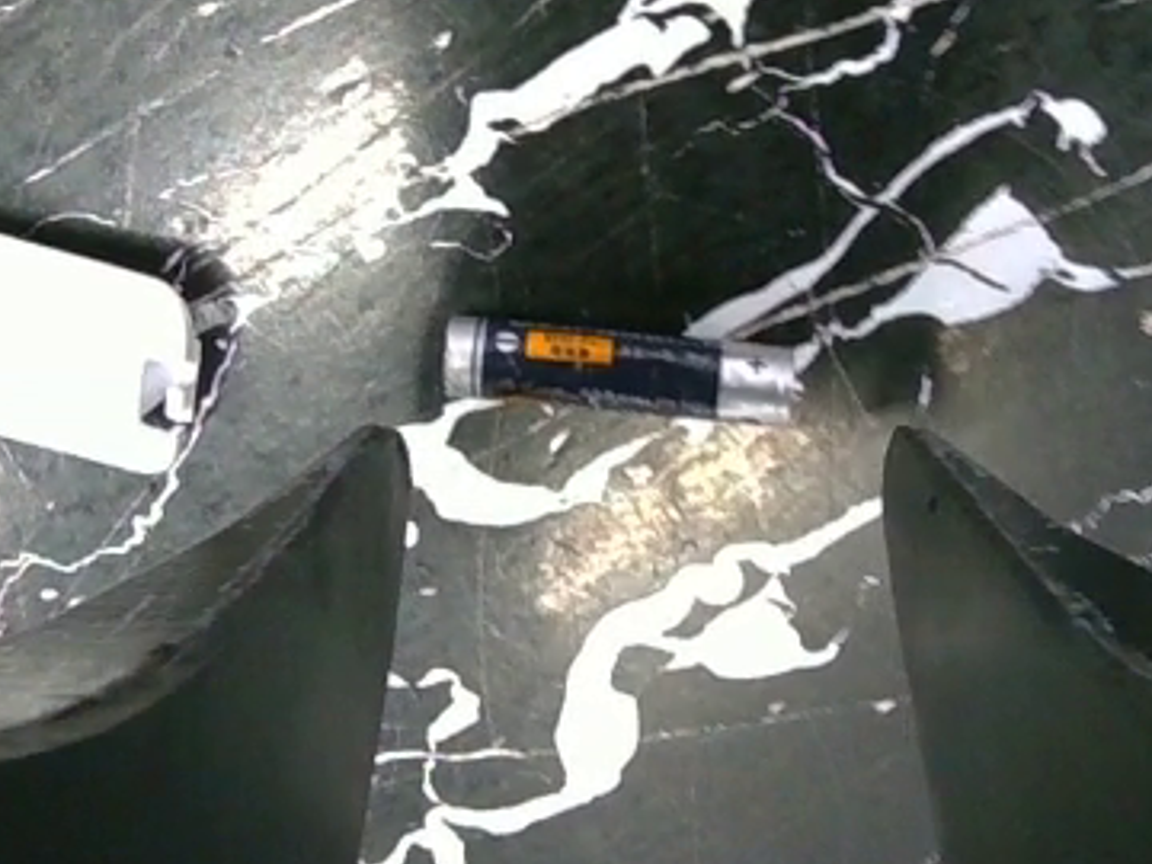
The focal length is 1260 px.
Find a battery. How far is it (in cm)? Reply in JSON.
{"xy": [600, 366], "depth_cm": 15.0}
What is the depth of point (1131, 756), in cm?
7.4
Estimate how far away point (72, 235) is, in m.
0.153
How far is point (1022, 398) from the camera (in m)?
0.160
